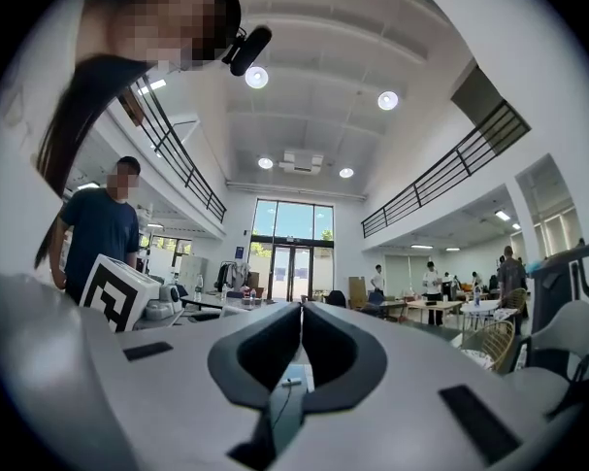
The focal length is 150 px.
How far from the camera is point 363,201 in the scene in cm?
632.7

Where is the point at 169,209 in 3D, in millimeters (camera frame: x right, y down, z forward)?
(-3556, -712, 3437)

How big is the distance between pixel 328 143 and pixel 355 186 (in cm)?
249.0

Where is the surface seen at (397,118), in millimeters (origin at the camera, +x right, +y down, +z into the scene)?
(3437, -3911, 3473)

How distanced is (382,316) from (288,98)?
6196mm

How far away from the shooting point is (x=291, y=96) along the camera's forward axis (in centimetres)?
344.6

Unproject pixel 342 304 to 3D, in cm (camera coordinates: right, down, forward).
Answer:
(132.3, 195.0, 382.2)

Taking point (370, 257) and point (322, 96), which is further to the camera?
point (370, 257)

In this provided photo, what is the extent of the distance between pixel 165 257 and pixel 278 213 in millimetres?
5225

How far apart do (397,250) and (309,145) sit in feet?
19.37

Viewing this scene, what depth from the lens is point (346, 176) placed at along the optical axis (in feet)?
17.08

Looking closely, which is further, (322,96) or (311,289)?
(311,289)

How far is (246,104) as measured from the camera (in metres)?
3.66

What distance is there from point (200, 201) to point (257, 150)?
3.05m

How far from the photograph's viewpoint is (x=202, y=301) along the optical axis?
174.9 centimetres

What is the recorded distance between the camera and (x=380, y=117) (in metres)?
3.67

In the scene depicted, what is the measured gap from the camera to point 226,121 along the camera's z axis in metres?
4.12

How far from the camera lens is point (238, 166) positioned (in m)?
6.03

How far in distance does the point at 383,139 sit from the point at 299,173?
3.65 m

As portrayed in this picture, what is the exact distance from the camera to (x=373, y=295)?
3.20m
